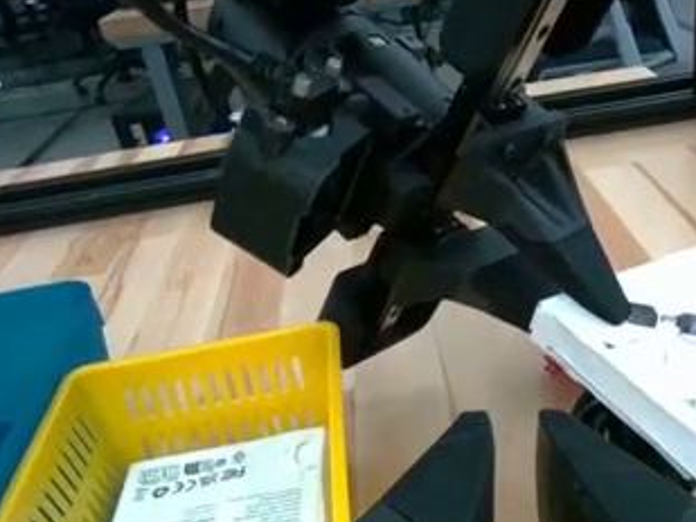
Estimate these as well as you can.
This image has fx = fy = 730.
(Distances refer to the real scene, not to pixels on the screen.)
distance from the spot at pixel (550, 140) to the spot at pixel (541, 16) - 5.0cm.
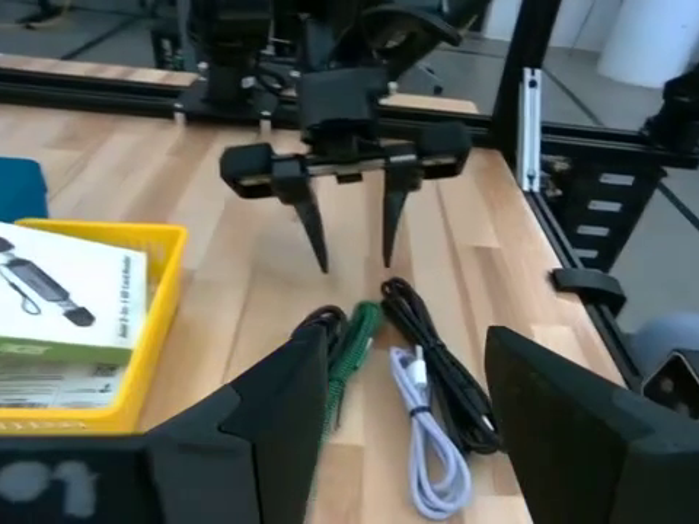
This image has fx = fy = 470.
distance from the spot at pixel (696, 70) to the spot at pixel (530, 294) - 42.3cm.
